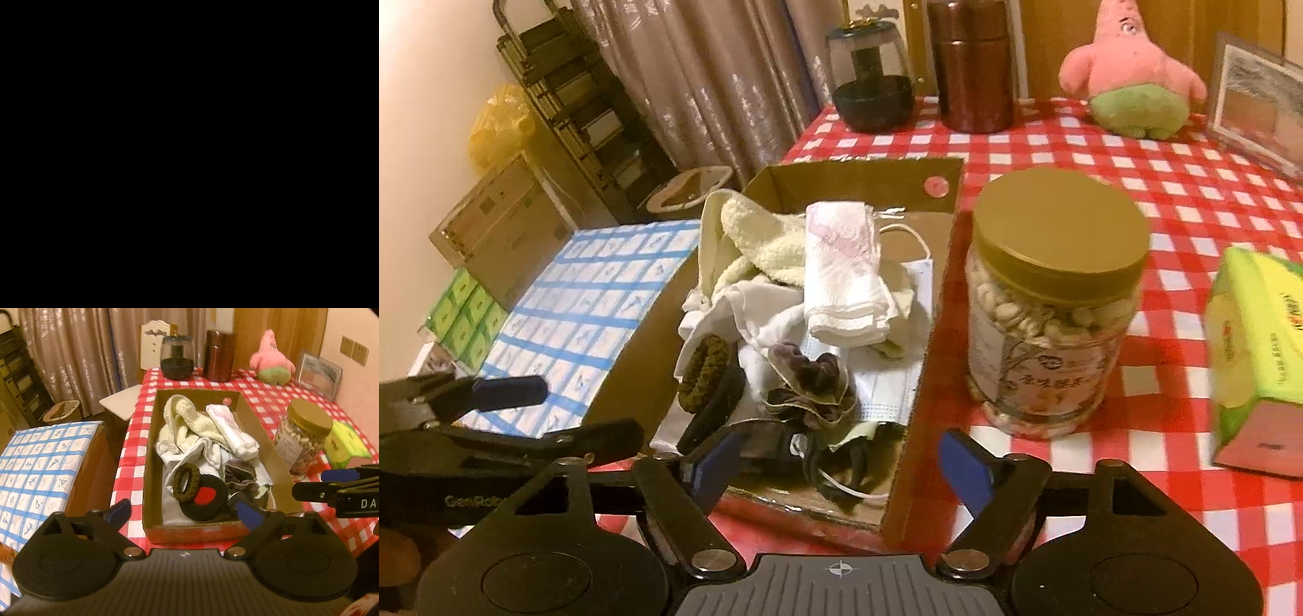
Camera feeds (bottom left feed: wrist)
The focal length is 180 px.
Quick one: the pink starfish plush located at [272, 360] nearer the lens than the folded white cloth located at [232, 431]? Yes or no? No.
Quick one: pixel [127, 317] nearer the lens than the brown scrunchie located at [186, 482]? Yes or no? No.
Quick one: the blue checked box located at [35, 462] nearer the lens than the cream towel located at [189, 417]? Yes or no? No.
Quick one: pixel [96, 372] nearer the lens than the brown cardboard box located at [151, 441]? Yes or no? No.
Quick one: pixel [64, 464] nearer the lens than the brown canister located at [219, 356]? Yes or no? No.
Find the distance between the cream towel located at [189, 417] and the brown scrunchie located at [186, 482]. Approximately 4.1 inches.
